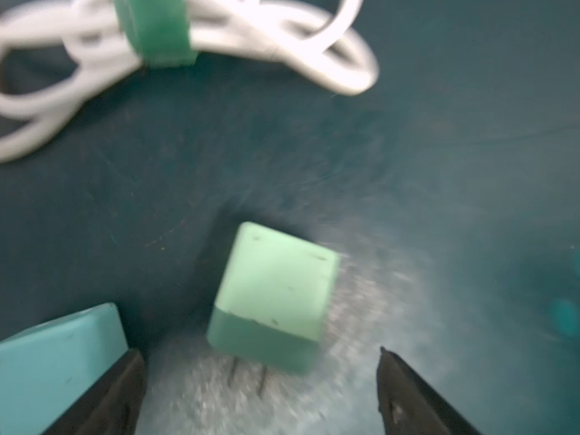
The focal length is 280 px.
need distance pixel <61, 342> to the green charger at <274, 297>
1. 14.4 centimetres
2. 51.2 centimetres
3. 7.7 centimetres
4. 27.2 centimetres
3
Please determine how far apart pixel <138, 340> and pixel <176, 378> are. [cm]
2.3 centimetres.
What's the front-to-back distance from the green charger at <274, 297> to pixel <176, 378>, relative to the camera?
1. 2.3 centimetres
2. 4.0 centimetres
1
